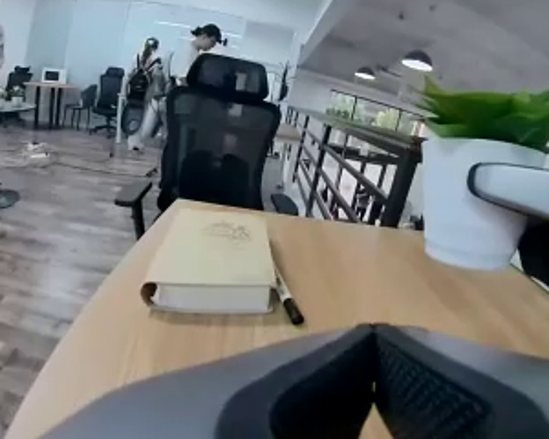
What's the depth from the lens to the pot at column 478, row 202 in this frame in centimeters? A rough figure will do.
16
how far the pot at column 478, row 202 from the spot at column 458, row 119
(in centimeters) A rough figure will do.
6
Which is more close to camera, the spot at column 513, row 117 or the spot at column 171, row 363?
spot at column 513, row 117
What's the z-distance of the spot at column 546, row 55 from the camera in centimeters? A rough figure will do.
302
